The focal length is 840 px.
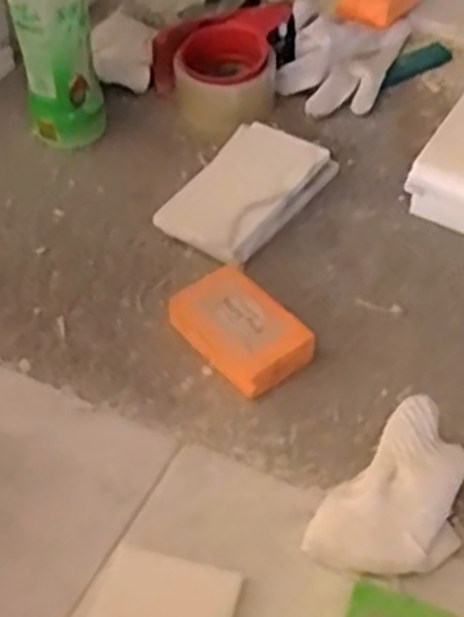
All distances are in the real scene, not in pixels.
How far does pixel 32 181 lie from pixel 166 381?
10.10 inches

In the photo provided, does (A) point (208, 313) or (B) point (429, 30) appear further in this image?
(B) point (429, 30)

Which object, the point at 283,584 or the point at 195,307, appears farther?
the point at 195,307

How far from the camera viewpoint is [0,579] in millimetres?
477

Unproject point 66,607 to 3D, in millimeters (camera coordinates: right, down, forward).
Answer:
(-95, 171, 465)

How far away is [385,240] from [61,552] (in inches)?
14.56

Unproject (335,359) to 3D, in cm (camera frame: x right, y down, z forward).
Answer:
(7.5, 3.7, 60.7)

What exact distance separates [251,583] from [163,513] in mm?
71

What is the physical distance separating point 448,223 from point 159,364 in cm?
27.5

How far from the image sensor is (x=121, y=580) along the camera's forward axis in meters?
0.470

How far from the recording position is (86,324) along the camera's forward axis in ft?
2.056

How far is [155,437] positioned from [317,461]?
108 millimetres

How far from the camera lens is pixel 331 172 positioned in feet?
2.453

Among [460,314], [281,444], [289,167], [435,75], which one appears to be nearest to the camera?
[281,444]

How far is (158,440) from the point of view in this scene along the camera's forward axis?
55.0 centimetres

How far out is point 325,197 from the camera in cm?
73.5

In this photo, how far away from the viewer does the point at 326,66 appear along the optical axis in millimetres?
824

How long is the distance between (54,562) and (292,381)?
20.8 cm

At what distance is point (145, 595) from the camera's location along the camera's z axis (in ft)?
1.511

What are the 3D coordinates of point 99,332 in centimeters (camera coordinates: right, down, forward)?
(-9.9, 1.9, 62.3)

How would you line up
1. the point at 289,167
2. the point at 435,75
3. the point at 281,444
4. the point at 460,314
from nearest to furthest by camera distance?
the point at 281,444 < the point at 460,314 < the point at 289,167 < the point at 435,75

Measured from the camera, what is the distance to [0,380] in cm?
58.8

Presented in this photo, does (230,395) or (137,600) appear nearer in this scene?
(137,600)
